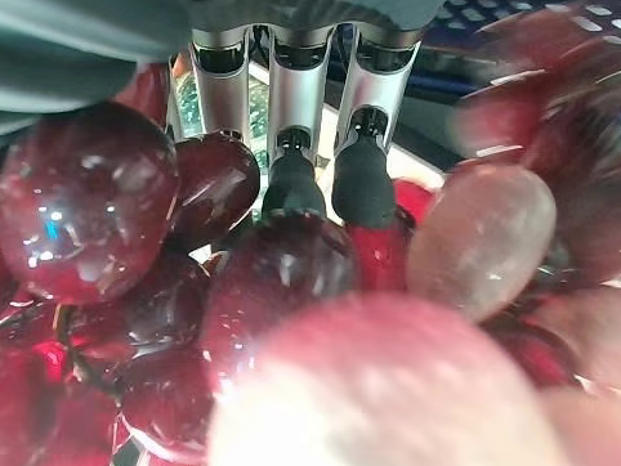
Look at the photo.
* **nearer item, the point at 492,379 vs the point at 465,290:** The point at 492,379
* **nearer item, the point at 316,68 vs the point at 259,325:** The point at 259,325
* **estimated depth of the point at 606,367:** 76 mm
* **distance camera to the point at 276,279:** 68 mm
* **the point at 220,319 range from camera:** 66 mm
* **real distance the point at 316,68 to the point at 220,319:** 78 mm
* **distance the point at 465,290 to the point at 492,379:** 34 mm
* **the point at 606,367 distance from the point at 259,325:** 60 mm
